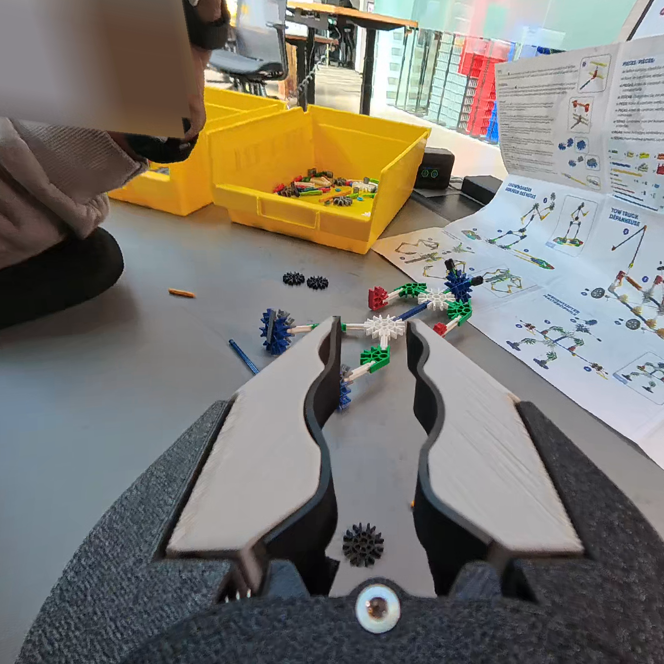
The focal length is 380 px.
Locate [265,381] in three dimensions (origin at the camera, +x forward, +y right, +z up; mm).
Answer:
(104, -17, -14)

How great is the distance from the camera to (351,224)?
453 millimetres

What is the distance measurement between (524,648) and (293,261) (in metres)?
0.442

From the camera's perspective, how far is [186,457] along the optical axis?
0.268 feet

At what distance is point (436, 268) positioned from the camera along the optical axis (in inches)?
18.41

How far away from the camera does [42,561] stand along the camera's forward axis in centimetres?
19.8

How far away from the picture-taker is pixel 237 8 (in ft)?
11.827

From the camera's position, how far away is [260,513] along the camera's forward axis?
0.223 feet

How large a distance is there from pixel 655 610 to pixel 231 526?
2.64 inches

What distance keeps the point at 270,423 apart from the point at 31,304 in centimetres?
34.2

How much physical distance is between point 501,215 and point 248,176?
0.368 m

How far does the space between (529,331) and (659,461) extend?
161 millimetres

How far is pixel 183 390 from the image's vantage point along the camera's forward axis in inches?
11.52

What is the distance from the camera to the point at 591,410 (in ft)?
0.937

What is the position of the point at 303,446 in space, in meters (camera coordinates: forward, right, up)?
(0.082, -0.006, -0.025)

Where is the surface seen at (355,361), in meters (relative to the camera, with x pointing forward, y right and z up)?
(0.327, 0.022, -0.027)

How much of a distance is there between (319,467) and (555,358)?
13.36 inches

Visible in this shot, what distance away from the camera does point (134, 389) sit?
293 millimetres
